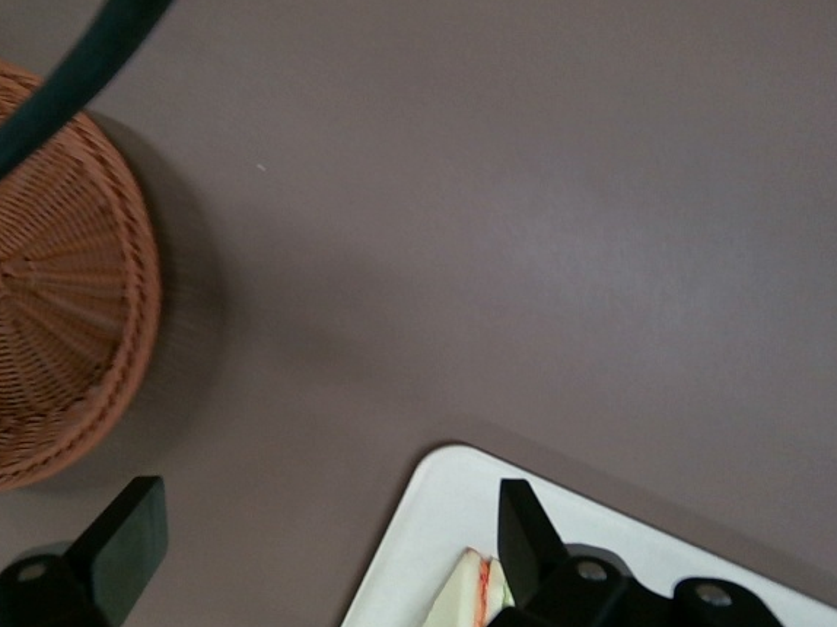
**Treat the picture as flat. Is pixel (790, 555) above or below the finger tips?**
Below.

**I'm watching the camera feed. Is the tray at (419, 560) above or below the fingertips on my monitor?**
Below.

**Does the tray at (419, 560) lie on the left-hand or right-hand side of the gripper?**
Right.

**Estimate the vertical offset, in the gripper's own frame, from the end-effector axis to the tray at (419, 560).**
Down 182 mm.

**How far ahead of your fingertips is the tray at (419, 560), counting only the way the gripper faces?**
233 mm.

